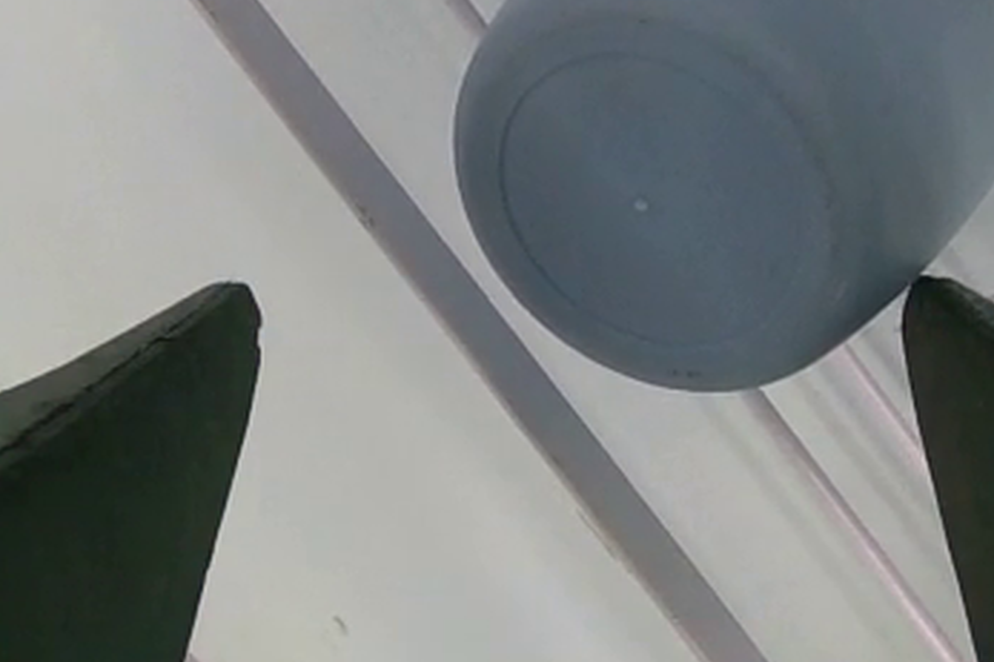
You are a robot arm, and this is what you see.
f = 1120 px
Operator: How long is a straight line from the fingertips to the light-blue cup @ (769,67)?
Robot: 4.8 cm
